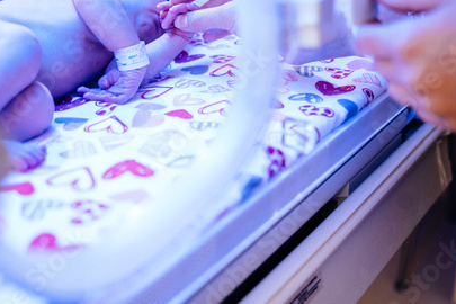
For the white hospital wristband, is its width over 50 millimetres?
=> No.
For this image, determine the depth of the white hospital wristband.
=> 751 millimetres.
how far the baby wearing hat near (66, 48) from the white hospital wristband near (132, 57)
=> 81 millimetres.
